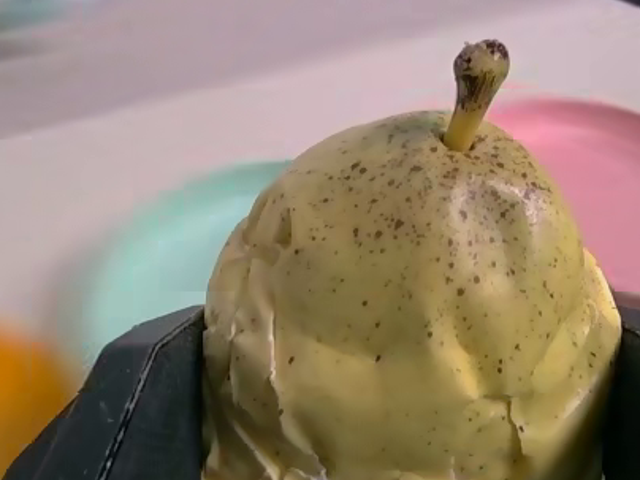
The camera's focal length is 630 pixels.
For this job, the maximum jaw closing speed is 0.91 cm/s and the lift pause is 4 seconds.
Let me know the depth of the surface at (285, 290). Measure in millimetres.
The depth is 79 millimetres.
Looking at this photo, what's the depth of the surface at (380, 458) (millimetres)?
Roughly 74 millimetres.
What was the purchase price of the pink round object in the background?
The price of the pink object cannot be determined from the photo.
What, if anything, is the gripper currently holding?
The gripper is holding a pale yellow-green, pear-like object with brown speckles, a wrinkled surface and a short stem.
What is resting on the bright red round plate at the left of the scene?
That plate is pale teal, not red.
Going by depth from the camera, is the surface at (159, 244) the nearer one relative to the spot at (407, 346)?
no
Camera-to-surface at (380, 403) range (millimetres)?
It's roughly 73 millimetres from the lens.
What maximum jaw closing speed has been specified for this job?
The maximum jaw closing speed specified is 0.91 cm/s.
